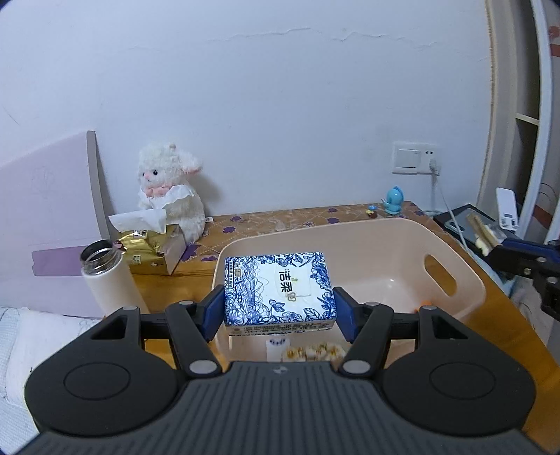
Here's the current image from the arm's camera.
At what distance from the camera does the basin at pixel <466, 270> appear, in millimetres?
263 millimetres
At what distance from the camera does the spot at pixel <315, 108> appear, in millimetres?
571 millimetres
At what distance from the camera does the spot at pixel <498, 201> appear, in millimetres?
515 millimetres
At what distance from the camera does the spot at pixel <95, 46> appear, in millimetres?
407 millimetres
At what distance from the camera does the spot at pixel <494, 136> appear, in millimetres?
610 millimetres
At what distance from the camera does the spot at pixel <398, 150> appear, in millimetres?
637 millimetres
